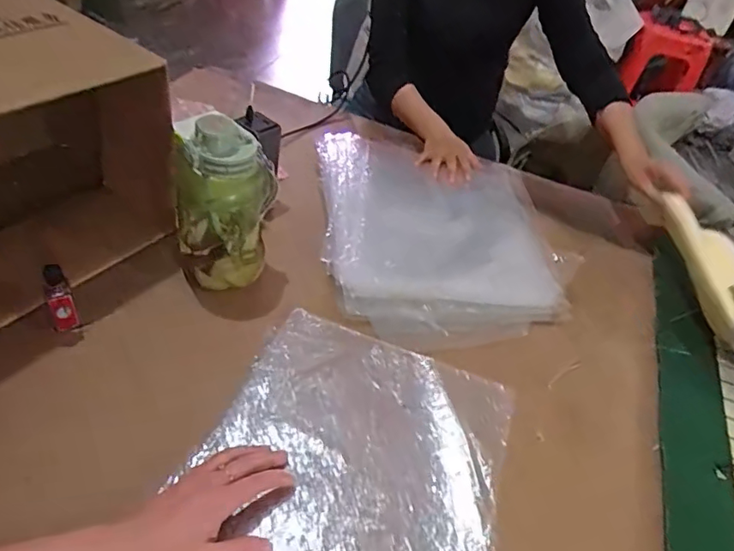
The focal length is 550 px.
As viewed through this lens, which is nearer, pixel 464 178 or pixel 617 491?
pixel 617 491

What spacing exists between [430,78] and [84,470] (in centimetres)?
108.8

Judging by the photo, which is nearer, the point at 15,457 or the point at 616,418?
the point at 15,457

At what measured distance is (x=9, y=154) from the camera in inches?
31.87

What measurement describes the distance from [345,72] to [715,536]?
1.143 metres

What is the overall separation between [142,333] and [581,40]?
934mm

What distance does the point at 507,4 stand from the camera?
1.119 meters

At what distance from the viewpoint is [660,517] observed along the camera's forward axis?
1.969ft

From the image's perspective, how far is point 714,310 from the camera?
80.5cm

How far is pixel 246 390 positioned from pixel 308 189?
40.9cm

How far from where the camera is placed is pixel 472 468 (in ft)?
1.935

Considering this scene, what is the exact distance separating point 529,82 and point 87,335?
2291mm

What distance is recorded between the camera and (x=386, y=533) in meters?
0.533

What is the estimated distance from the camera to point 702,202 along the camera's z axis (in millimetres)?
975

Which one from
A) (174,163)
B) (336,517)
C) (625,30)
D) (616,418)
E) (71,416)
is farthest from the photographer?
(625,30)

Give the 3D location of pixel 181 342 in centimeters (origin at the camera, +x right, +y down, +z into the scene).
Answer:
(-22.2, 8.0, 66.1)

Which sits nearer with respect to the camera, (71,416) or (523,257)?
(71,416)

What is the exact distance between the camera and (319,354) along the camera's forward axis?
26.29 inches

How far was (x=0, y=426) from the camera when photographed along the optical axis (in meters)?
0.569

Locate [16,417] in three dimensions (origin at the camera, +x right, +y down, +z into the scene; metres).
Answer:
(-0.366, 0.148, 0.578)

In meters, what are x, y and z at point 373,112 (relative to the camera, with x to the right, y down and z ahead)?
(0.017, -0.422, 1.425)

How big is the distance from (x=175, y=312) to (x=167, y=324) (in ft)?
0.074

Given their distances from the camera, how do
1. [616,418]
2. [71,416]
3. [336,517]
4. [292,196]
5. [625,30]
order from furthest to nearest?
[625,30], [292,196], [616,418], [71,416], [336,517]
